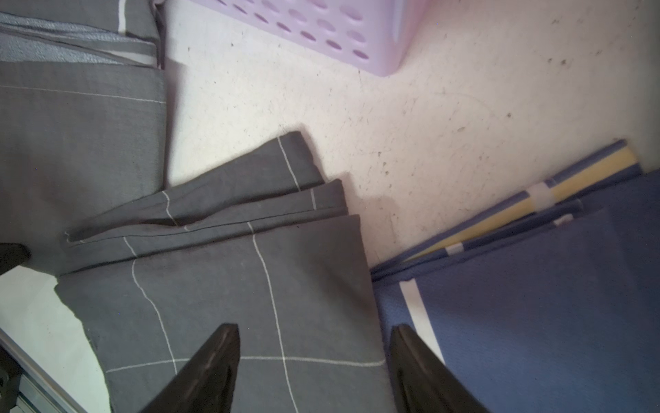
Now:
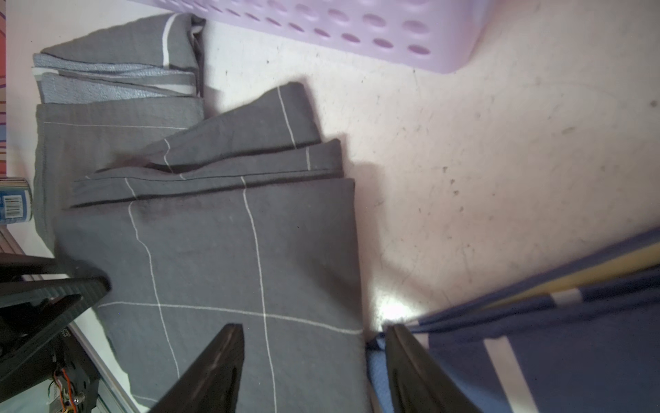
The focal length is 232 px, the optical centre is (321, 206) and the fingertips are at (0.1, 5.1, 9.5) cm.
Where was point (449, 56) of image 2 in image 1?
[383, 63]
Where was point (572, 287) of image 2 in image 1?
[458, 242]
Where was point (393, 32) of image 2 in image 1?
[341, 37]
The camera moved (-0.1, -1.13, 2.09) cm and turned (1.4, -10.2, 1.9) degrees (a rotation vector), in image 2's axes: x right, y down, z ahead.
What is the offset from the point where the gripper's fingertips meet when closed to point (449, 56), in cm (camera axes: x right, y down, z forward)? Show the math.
Match in image 1: (383, 63)
Lens distortion: small
With the camera's turn undone = (383, 63) rotated by (-1.4, 10.2, -1.9) degrees = (424, 59)
Disparity in x = 424 - 449 = -25 px
Pixels from centre = 424 - 321 = 103 px
Depth = (focal length * move right - pixels from centre * move ahead) / disparity = (232 * (-0.1) - 103 * 2.09) / (-25) = (-23.2 - 215.27) / (-25) = -238.47 / (-25) = 9.5 cm
Right of the camera ~ 5.3 cm
Down from the camera ~ -5.7 cm
Offset = (right, down, depth) - fingertips = (5.3, -5.7, 9.5) - (0.1, 5.1, 9.5) = (5.2, -10.8, 0.0) cm
Would the fingertips close on that exact spot? no
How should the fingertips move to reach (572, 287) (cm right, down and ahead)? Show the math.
Match in image 1: (458, 242)
Lens distortion: small
With the camera's turn undone = (458, 242) rotated by (-1.4, 10.2, -1.9) degrees = (523, 247)
Disparity in x = 523 - 572 = -49 px
Pixels from centre = 523 - 321 = 202 px
Depth = (focal length * move right - pixels from centre * move ahead) / disparity = (232 * (-0.1) - 202 * 2.09) / (-49) = (-23.2 - 422.18) / (-49) = -445.38 / (-49) = 9.1 cm
Right of the camera ~ 9.9 cm
Down from the camera ~ 3.0 cm
Offset = (right, down, depth) - fingertips = (9.9, 3.0, 9.1) - (0.1, 5.1, 9.5) = (9.8, -2.1, -0.4) cm
Would the fingertips close on that exact spot? no
